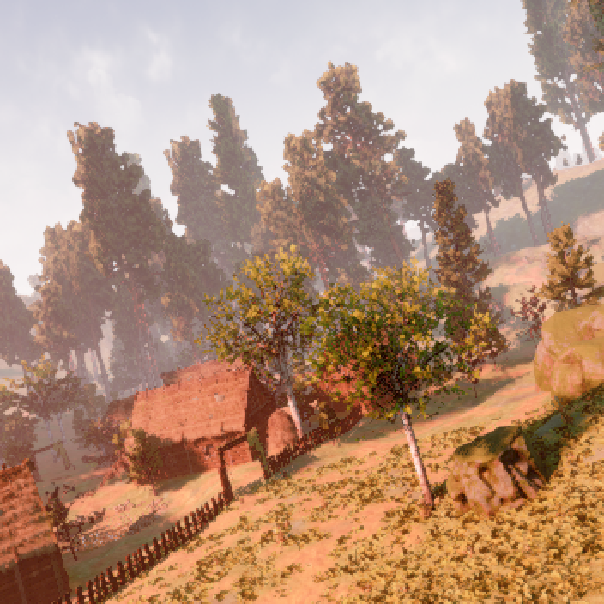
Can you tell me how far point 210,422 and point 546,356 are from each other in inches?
1136

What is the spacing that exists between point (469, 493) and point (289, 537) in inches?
399

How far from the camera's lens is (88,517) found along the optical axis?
47.7 m

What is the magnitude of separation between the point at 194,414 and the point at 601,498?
38.8 m

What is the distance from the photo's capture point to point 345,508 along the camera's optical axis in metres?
28.8

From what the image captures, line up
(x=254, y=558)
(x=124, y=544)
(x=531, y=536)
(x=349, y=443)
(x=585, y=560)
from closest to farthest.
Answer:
1. (x=585, y=560)
2. (x=531, y=536)
3. (x=254, y=558)
4. (x=124, y=544)
5. (x=349, y=443)

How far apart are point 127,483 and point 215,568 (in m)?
25.4

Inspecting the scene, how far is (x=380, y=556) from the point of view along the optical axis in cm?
2188

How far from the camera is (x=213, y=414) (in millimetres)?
50603

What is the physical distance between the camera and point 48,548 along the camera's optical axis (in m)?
33.4

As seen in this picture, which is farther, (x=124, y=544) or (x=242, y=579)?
(x=124, y=544)

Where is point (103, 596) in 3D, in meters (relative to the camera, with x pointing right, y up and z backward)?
(-9.85, -14.68, -27.81)

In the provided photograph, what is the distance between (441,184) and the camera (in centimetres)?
7157

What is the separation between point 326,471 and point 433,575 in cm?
1833

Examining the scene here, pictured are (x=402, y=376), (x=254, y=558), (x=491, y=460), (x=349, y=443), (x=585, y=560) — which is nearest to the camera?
(x=585, y=560)

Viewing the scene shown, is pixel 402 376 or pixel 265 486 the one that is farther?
pixel 265 486

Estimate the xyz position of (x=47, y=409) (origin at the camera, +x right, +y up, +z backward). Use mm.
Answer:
(-32587, -13803, -71345)

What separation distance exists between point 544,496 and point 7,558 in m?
29.6

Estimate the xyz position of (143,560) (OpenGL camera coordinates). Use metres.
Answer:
(-8.51, -13.91, -29.94)

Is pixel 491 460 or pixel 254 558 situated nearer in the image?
pixel 491 460

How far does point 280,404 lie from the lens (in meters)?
58.4

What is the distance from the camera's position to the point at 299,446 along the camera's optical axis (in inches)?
1704

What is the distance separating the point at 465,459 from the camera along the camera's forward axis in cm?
2142
